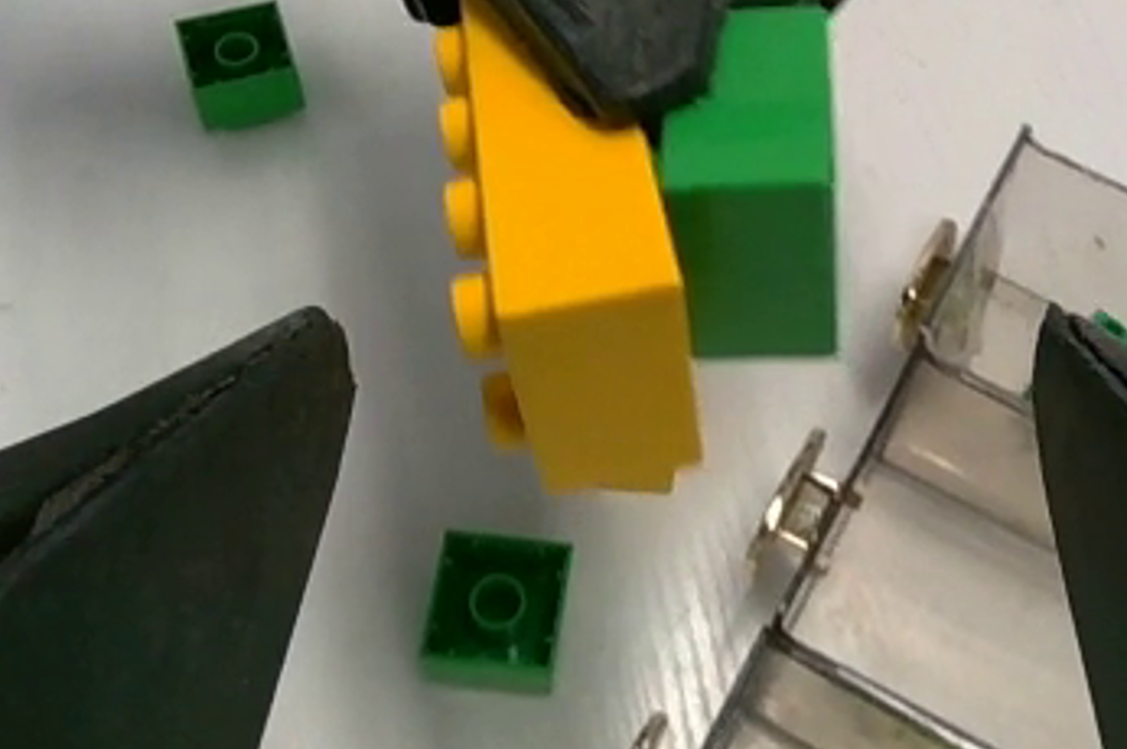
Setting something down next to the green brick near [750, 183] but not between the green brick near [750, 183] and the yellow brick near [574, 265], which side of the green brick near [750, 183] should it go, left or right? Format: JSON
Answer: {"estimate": "right"}
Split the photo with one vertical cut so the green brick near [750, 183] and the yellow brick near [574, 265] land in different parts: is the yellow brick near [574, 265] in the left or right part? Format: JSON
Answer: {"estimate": "left"}
